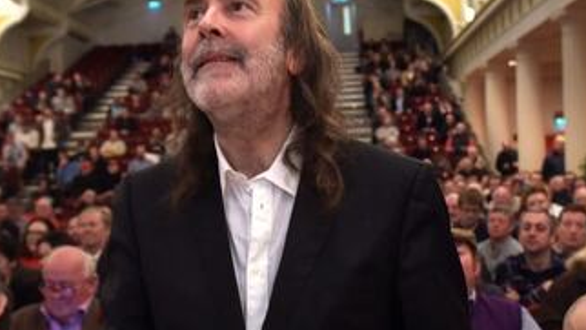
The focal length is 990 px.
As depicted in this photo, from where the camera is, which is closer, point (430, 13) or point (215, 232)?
point (215, 232)

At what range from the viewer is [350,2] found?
132 ft

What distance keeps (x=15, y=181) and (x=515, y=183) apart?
35.9ft

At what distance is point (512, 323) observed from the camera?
4.27 meters

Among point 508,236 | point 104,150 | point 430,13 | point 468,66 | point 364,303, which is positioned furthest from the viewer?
point 430,13

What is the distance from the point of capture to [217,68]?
155 cm

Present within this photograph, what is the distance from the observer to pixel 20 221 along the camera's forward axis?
11310 millimetres

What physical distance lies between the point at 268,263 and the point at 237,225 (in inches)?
3.9

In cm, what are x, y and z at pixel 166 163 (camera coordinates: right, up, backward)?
(-22, 0, -170)

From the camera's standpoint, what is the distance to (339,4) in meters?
38.9

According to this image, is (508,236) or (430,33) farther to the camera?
(430,33)

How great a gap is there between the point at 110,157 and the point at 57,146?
8.67 m

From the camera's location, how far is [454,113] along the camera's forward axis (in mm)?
24146

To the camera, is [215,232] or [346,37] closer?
[215,232]

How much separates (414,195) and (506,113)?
997 inches

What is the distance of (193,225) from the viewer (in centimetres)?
159

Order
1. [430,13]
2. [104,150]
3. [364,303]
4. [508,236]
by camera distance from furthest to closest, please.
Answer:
[430,13] → [104,150] → [508,236] → [364,303]

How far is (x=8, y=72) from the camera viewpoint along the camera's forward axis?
108ft

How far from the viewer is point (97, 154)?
1735 centimetres

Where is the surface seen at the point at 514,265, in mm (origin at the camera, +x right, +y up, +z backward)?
(1439, -651, -6419)

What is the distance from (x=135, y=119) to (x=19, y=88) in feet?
38.8

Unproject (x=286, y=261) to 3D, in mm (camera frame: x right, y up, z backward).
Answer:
(-9, -147, -1506)

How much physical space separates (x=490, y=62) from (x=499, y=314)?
67.6ft
